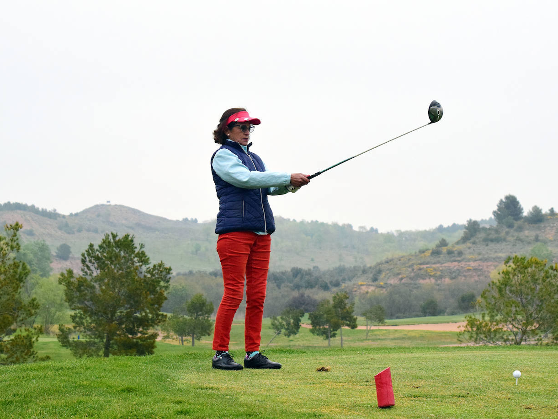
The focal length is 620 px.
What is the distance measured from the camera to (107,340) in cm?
2678

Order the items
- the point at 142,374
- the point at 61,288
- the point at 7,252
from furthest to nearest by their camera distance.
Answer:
1. the point at 61,288
2. the point at 7,252
3. the point at 142,374

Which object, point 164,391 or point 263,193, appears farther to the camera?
point 263,193

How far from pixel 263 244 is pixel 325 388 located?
1704mm

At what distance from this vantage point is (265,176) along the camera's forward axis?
18.1 ft

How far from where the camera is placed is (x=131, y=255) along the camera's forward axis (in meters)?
28.8

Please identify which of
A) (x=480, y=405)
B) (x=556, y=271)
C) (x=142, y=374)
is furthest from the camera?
(x=556, y=271)

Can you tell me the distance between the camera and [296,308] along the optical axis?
64.8m

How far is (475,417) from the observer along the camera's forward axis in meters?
3.46

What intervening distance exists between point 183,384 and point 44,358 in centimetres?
1838

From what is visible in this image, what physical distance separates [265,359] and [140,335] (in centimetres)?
2340

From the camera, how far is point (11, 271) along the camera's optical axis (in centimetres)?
1956

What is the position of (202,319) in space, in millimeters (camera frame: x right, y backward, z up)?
(-6224, -50412, -8920)

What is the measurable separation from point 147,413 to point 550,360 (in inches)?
205

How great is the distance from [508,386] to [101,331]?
2450 centimetres

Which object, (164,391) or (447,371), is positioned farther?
(447,371)

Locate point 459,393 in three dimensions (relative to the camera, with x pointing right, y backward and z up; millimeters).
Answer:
(1267, -4337, -1288)

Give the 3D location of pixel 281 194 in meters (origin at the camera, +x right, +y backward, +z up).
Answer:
(0.02, -6.26, 0.15)

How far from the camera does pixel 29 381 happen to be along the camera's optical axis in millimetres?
4738

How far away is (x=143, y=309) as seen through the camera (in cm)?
2655

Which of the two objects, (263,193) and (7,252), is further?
(7,252)

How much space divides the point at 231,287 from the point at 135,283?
21.8m

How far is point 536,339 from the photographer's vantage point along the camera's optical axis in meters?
23.2
